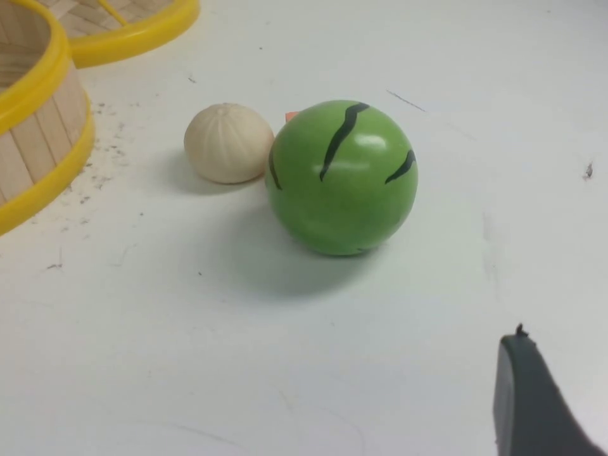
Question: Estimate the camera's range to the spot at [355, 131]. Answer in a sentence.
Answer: From the look of it, the spot at [355, 131] is 10.1 inches from the camera.

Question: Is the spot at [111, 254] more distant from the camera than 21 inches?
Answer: no

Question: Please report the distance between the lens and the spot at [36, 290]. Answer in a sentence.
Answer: The camera is separated from the spot at [36, 290] by 11.5 inches.

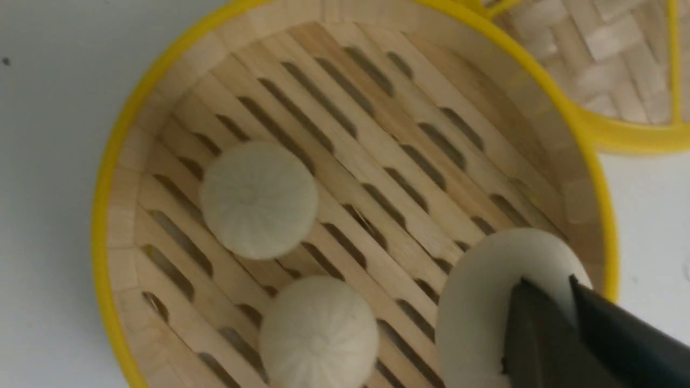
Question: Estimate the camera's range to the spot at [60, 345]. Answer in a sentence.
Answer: From the look of it, the spot at [60, 345] is 10.0 inches from the camera.

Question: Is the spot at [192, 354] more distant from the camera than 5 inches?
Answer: yes

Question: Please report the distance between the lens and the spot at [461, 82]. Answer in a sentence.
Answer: The camera is separated from the spot at [461, 82] by 9.7 inches.

